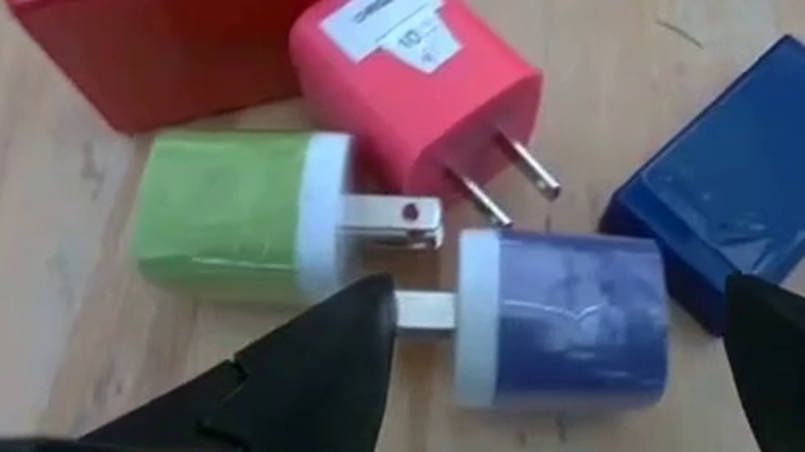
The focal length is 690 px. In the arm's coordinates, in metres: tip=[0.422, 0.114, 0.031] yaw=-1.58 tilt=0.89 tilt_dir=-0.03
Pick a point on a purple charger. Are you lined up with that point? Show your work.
Purple charger: at (565, 319)
Spot straight below the gripper: (557, 301)
Gap right in the image ≈ 0.000 m
Gap up in the image ≈ -0.003 m
Image right, in the arm's axes = (cos(yaw), sin(yaw)) = (cos(-1.58), sin(-1.58)) = (-0.009, -1.000)
Image up, in the arm's axes = (-sin(yaw), cos(yaw)) = (1.000, -0.009)
Move = gap right · image right + gap up · image up = 0.000 · (-0.009, -1.000) + (-0.003) · (1.000, -0.009) = (-0.003, 0.000) m
Goal = tip + move = (0.422, 0.114) + (-0.003, 0.000) = (0.419, 0.114) m
Length of the move = √((-0.003)² + 0.000²) = 0.003 m
Lined up (within 0.02 m)? 0.003 < 0.02, so yes
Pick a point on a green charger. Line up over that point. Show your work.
Green charger: at (241, 214)
Spot straight below the gripper: (557, 301)
Gap right in the image ≈ -0.051 m
Gap up in the image ≈ 0.013 m
Image right, in the arm's axes = (cos(yaw), sin(yaw)) = (cos(-1.58), sin(-1.58)) = (-0.009, -1.000)
Image up, in the arm's axes = (-sin(yaw), cos(yaw)) = (1.000, -0.009)
Move = gap right · image right + gap up · image up = -0.051 · (-0.009, -1.000) + 0.013 · (1.000, -0.009) = (0.013, 0.051) m
Goal = tip + move = (0.422, 0.114) + (0.013, 0.051) = (0.435, 0.165) m
Length of the move = √(0.013² + 0.051²) = 0.053 m
Lined up to begin with (within 0.02 m)? 0.053 ≥ 0.02, so no
